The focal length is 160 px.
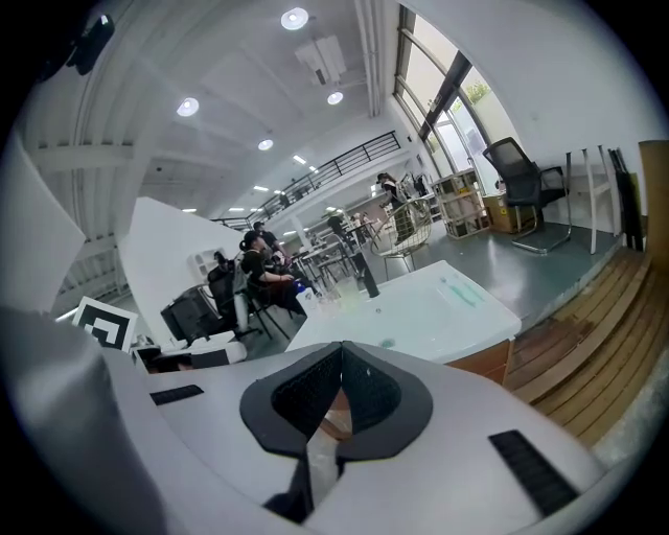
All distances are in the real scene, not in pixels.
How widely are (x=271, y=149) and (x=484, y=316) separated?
725.1 cm

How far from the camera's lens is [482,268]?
44.31 inches

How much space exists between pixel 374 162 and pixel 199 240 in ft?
19.947

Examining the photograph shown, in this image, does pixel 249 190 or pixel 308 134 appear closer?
pixel 308 134

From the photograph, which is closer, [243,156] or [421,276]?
[421,276]

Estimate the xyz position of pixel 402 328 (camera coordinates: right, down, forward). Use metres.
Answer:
(0.146, 0.151, 0.355)

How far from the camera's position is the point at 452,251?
1726 mm

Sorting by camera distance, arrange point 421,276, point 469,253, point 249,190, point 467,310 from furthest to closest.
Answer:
point 249,190 → point 469,253 → point 421,276 → point 467,310

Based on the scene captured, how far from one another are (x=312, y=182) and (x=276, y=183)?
158.8 cm

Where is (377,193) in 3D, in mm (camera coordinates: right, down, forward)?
(1370, -2826, 5735)

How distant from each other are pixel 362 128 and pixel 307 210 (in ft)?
13.037

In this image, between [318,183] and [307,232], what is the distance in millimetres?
2086

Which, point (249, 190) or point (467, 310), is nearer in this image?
point (467, 310)

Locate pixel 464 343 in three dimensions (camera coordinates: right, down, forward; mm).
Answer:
(219, 138, 225)

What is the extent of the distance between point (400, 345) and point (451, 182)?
93.21 inches

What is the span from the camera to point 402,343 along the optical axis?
1.021 feet

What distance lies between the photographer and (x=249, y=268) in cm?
146.2

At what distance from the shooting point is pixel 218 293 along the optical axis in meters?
1.942

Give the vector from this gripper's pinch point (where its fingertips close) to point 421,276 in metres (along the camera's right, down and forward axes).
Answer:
(0.294, -0.017, 0.432)

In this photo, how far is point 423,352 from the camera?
25.9cm

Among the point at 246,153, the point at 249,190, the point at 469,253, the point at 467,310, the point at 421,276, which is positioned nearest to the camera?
the point at 467,310

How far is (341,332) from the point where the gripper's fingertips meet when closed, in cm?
38.1

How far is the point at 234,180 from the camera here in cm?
523.7

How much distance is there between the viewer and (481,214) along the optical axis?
1.742m

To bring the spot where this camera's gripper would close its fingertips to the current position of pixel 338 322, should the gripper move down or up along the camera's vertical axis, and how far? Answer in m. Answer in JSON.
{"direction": "down", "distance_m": 0.141}

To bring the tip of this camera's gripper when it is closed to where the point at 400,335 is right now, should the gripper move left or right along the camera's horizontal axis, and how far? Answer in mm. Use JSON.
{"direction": "right", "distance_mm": 141}

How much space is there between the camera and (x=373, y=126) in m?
4.830
